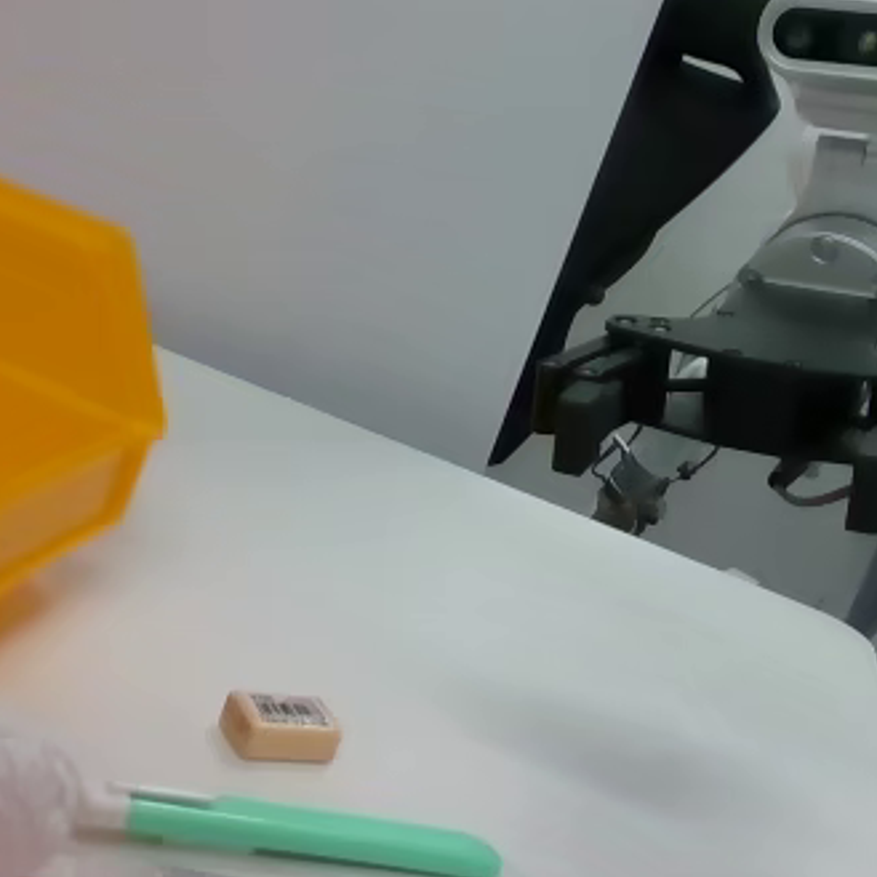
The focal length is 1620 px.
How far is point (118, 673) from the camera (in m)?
0.521
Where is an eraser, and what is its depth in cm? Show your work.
Position in the image: (275, 729)
Edges: (219, 723), (339, 733)
Size in the image = sqrt((339 - 219)^2 + (733 - 723)^2) = 120 px
Physical size: about 3.7 cm
Distance from the camera = focal length * physical size / size in the image = 1620 * 3.7 / 120 = 50.0 cm
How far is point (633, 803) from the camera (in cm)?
56.3
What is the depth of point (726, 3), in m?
2.378
